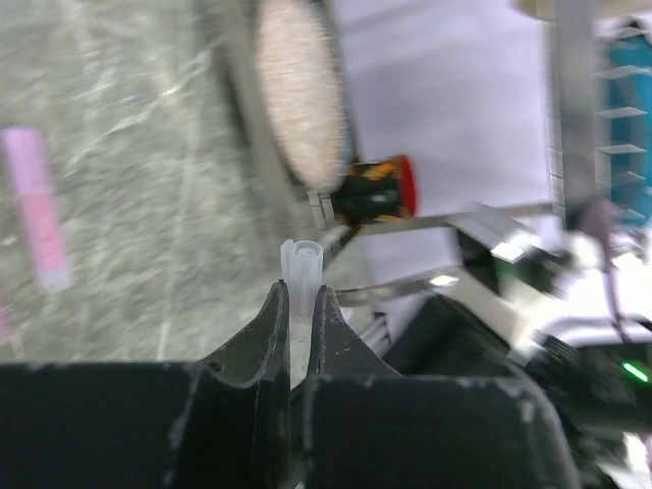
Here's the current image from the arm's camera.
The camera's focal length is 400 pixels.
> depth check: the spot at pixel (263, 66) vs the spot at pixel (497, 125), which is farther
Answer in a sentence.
The spot at pixel (497, 125), it's more distant.
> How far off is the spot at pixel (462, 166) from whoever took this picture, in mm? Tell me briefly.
Roughly 733 mm.
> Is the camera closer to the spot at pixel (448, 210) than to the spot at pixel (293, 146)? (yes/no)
no
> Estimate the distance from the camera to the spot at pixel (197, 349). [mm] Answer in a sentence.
The spot at pixel (197, 349) sits about 417 mm away.
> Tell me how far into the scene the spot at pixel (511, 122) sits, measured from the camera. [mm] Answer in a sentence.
The camera is 682 mm from the spot at pixel (511, 122).
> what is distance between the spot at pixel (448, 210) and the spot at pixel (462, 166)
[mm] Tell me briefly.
~84 mm
